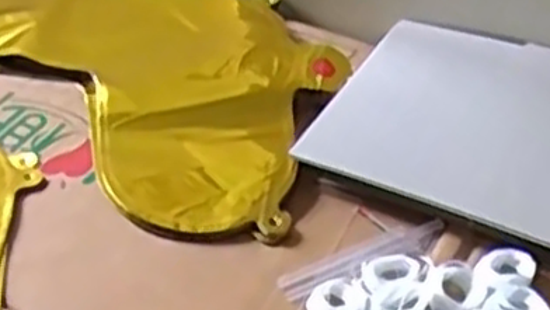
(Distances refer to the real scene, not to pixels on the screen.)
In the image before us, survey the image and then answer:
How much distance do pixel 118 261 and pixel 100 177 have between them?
6.7cm

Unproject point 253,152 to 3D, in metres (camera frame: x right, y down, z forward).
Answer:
(-0.013, -0.002, 0.552)

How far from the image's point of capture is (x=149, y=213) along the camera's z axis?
514 millimetres

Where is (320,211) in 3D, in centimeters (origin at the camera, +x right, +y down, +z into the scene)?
(2.5, 3.2, 53.0)

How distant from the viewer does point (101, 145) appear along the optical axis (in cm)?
55.9

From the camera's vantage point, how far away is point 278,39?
2.110ft

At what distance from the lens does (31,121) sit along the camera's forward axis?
1.908 feet

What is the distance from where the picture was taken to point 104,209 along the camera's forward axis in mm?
519

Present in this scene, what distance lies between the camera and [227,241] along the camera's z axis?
19.94 inches

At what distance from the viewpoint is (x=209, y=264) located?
19.43 inches

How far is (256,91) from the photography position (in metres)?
0.596

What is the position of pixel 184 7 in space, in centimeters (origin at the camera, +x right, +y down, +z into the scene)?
(-6.9, -11.2, 70.9)

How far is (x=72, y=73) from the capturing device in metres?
0.621

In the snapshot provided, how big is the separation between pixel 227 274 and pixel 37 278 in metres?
0.100

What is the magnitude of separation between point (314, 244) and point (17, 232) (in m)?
0.162
